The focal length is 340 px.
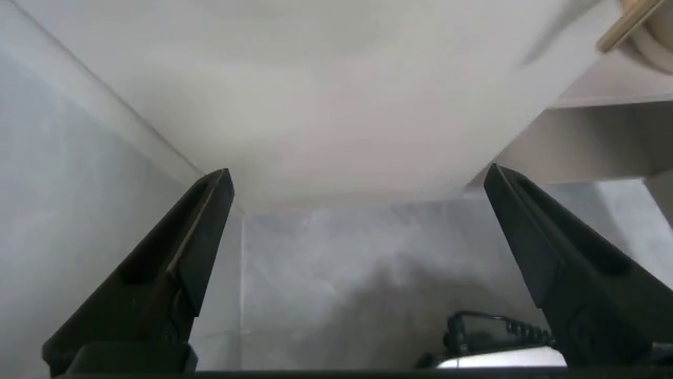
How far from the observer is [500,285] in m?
0.706

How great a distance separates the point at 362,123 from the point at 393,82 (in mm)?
67

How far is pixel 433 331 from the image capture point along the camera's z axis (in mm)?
689

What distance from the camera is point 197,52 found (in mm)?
208

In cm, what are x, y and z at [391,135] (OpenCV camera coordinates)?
(5.8, -6.1, 36.1)

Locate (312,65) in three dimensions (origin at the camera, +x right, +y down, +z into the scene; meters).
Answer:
(-0.016, -0.086, 0.231)

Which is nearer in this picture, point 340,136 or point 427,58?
point 427,58

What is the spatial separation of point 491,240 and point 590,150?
252 mm

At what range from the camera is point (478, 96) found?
303 millimetres

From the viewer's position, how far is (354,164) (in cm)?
43.2

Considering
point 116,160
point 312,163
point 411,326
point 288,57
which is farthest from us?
point 411,326

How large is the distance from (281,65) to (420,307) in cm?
60.8

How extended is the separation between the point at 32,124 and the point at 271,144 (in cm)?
18.3

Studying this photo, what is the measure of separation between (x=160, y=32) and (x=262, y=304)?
61.6 cm

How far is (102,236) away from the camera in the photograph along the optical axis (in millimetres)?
291

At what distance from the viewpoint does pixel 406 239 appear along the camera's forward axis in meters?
0.739

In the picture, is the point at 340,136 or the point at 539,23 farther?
the point at 340,136

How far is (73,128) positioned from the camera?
24.9 centimetres

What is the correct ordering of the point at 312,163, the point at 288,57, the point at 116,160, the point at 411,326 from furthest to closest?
the point at 411,326 → the point at 312,163 → the point at 116,160 → the point at 288,57

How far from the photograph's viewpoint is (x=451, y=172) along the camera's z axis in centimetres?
50.7

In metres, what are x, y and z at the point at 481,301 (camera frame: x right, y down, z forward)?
(0.295, 0.220, 0.699)

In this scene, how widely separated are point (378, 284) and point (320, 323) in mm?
142
